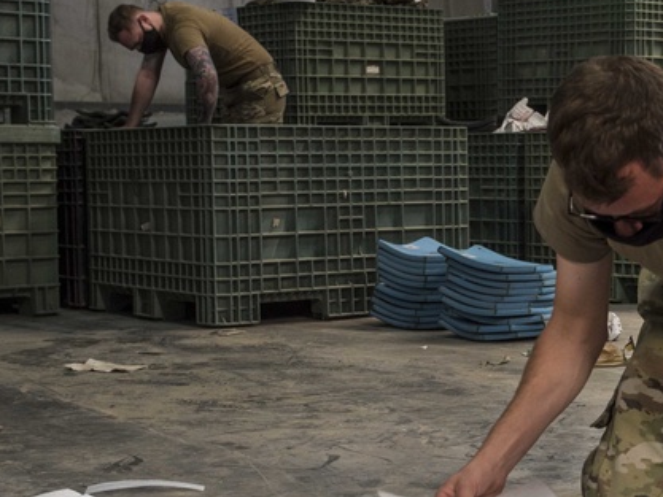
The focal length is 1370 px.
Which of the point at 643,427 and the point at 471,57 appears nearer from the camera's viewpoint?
the point at 643,427

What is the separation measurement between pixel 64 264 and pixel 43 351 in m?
2.33

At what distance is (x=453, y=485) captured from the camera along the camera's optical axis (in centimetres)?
286

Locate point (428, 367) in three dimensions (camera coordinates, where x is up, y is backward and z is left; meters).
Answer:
(-0.54, -6.18, -0.44)

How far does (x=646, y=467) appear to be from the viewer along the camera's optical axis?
313cm

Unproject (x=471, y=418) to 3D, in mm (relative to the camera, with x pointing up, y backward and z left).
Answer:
(-612, -4901, -503)

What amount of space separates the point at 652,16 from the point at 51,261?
4298 millimetres

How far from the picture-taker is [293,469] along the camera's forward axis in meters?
4.17

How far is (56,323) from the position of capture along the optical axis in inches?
319

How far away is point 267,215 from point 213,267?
1.47ft

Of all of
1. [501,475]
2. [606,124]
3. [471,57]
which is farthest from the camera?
[471,57]

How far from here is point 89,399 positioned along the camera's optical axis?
546 cm

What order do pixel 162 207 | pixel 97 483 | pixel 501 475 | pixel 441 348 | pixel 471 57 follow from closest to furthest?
pixel 501 475, pixel 97 483, pixel 441 348, pixel 162 207, pixel 471 57

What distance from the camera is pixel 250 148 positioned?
25.6ft

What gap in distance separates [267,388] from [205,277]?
2154 mm

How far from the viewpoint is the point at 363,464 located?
4.21 meters

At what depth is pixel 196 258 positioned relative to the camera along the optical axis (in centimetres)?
780

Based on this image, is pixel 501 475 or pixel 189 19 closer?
pixel 501 475

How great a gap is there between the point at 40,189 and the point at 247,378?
3.00 metres

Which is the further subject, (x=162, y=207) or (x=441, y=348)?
(x=162, y=207)

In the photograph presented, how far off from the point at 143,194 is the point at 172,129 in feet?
1.74

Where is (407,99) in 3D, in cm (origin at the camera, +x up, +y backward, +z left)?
(103, -938, -52)

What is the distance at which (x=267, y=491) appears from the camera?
390cm
